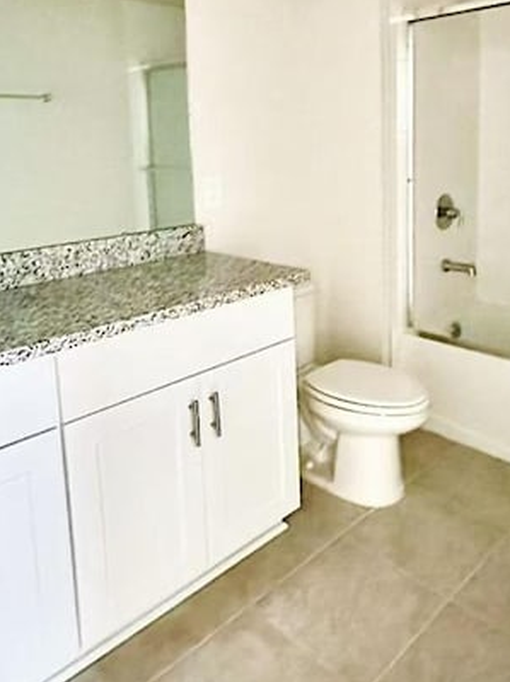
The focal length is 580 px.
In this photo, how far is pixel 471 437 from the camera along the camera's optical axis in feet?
8.12

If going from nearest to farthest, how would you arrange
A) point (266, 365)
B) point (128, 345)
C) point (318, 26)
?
1. point (128, 345)
2. point (266, 365)
3. point (318, 26)

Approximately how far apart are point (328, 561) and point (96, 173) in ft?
4.56

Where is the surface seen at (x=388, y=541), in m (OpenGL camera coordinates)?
(0.43, -0.59, -2.00)

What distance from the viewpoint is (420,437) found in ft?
8.44

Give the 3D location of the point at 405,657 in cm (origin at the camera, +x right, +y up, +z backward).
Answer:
(37, -74, -161)

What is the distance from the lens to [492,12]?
8.12ft

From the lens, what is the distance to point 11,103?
162cm

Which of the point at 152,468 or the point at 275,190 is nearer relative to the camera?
the point at 152,468

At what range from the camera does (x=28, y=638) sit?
1.47m

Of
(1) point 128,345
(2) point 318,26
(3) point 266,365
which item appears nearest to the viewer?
(1) point 128,345

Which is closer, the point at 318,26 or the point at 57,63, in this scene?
the point at 57,63

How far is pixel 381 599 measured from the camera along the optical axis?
178cm

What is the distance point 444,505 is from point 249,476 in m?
0.74

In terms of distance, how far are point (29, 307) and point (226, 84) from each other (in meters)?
1.10

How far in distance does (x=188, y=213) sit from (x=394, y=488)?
1.21 metres

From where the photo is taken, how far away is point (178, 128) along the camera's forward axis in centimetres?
194

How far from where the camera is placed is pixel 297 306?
2.50m

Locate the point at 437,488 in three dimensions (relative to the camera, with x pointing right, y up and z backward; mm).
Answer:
(664, -496, -2234)

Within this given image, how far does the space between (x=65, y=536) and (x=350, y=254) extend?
155 cm

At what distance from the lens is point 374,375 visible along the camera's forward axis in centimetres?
215

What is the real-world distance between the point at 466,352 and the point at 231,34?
5.11ft

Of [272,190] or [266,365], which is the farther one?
[272,190]
